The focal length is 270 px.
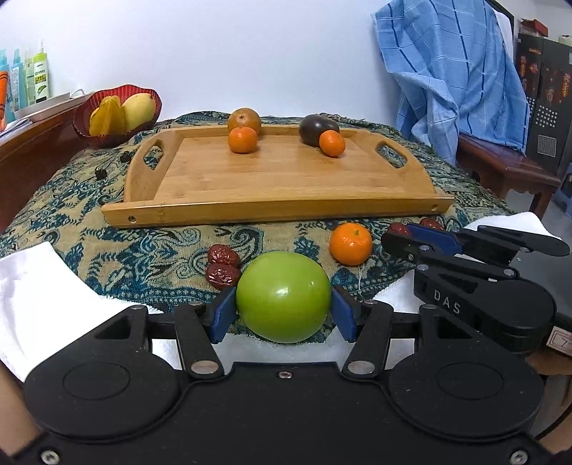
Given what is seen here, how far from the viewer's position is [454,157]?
652 mm

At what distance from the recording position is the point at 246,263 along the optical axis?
0.217m

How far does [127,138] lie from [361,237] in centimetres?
49.8

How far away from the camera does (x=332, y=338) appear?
16.4 centimetres

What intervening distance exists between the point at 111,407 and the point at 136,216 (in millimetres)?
212

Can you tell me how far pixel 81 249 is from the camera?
0.667 ft

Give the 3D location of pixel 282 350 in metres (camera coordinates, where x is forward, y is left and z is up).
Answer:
(0.154, 0.001, -0.078)

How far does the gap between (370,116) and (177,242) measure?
0.837 metres

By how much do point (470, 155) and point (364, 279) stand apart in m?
0.679

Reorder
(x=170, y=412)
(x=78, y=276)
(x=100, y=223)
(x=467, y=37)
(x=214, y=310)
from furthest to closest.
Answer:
(x=467, y=37), (x=100, y=223), (x=78, y=276), (x=214, y=310), (x=170, y=412)

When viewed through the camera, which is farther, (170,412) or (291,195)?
(291,195)

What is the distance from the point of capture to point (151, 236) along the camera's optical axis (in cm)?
22.3

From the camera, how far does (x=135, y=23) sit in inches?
20.25

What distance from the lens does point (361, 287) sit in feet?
0.679

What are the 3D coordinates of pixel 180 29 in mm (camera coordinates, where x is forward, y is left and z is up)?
(568, 298, 559)

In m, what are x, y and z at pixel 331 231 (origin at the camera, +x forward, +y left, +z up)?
(0.254, -0.045, -0.005)

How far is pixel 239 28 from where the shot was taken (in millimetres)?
606

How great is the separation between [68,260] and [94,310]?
8.1 centimetres

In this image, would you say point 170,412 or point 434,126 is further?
point 434,126

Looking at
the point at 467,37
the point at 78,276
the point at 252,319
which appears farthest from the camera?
the point at 467,37

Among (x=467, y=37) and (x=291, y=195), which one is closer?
(x=291, y=195)

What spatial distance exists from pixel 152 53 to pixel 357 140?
2.080 ft

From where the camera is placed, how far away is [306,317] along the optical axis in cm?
12.9
